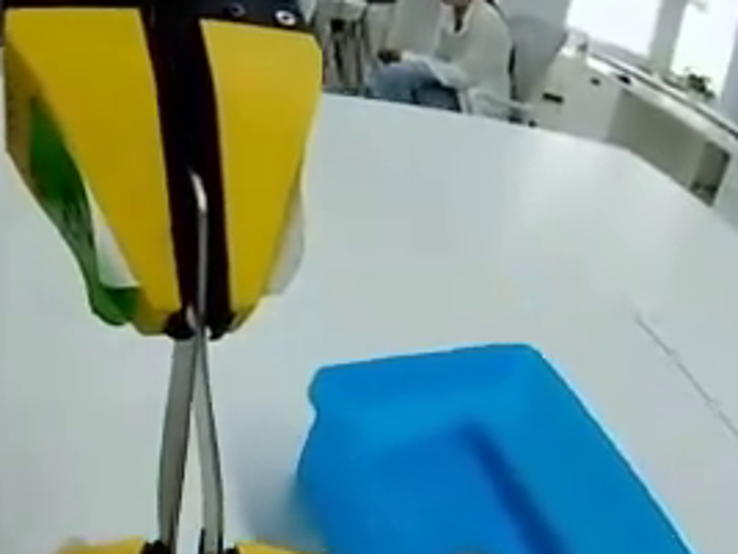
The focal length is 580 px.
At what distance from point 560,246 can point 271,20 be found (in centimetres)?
47.7

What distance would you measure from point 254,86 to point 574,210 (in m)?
0.603

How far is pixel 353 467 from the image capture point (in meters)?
0.186

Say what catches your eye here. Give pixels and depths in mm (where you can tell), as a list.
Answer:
- container [392, 450]: 254 mm
- tweezers [191, 409]

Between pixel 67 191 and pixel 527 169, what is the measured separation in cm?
69.7

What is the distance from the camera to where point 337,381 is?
0.213 metres

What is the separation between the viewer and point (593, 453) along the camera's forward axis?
23.4cm

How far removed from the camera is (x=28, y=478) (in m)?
0.184

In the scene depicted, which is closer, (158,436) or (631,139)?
(158,436)

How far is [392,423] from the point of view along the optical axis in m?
0.247

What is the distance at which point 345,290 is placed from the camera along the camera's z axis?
36.2 centimetres

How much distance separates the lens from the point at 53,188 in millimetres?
83

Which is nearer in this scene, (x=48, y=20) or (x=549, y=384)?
(x=48, y=20)

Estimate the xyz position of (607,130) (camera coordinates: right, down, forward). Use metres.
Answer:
(1.337, -0.760, 2.921)

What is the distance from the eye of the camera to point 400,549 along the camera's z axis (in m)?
0.163

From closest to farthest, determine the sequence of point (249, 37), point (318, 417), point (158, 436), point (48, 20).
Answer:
point (48, 20) → point (249, 37) → point (318, 417) → point (158, 436)

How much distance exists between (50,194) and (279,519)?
16.9cm

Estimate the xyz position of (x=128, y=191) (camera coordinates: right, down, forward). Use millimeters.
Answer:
(-35, -13, 79)
